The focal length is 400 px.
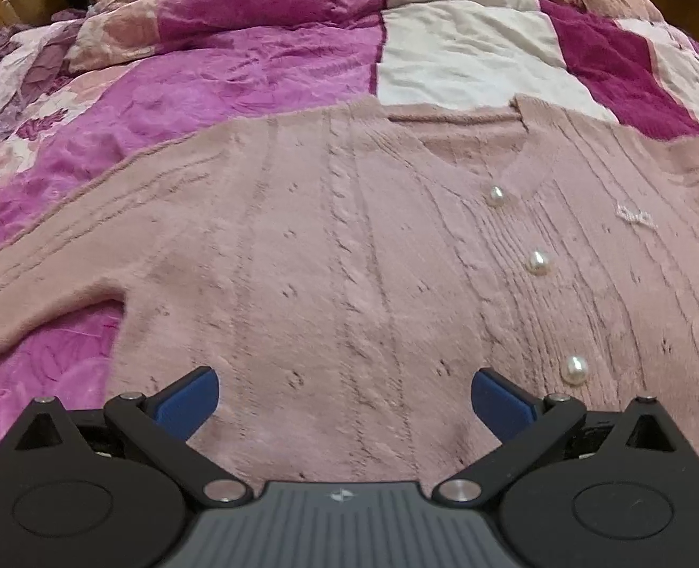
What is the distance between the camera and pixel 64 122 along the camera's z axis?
422 millimetres

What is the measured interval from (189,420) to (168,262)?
0.453 ft

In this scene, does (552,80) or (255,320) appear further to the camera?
(552,80)

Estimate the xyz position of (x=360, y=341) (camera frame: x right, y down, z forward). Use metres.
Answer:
(0.005, 0.028, 0.190)

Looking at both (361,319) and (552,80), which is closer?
(361,319)

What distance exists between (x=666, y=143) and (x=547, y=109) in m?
0.15

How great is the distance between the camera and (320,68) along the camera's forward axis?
0.44 meters

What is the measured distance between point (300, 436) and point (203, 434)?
0.04 metres

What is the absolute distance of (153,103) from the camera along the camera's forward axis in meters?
0.40

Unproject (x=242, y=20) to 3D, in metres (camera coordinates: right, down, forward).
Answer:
(-0.175, -0.436, 0.536)

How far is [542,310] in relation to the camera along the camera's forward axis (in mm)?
190

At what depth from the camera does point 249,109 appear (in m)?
0.38

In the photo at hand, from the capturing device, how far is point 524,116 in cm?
33.4

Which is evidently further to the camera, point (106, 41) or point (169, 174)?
point (106, 41)

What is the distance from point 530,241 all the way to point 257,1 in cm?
58.0

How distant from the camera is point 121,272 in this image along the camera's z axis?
207mm

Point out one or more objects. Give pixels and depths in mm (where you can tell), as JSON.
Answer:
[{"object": "patchwork quilt", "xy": [248, 67], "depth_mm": 470}, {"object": "dusty-pink cable-knit cardigan", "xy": [355, 264]}]

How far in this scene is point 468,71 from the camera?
16.51 inches
